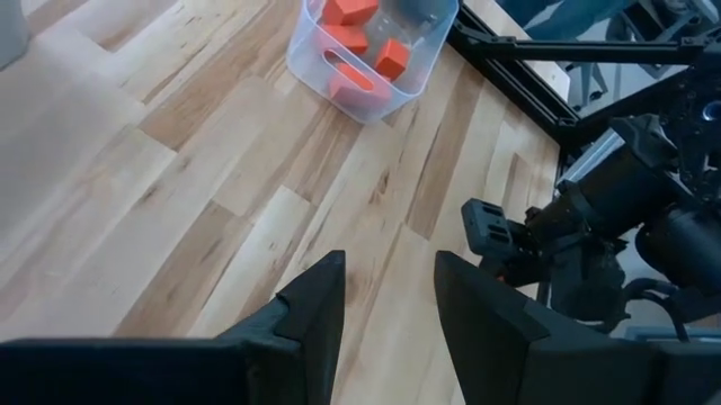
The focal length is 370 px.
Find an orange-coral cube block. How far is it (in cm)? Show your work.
Position in the image: (394, 55)
Opposite edges: (380, 52), (406, 66)
Span in pixels = √((406 − 380)² + (66 − 52)²) = 30 px
Actual span ≈ 3.5 cm
Depth = focal length × actual span ÷ span in pixels = 370 × 3.5 ÷ 30 = 43.2 cm
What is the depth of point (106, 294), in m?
0.263
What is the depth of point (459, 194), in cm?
46.5
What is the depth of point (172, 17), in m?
0.345
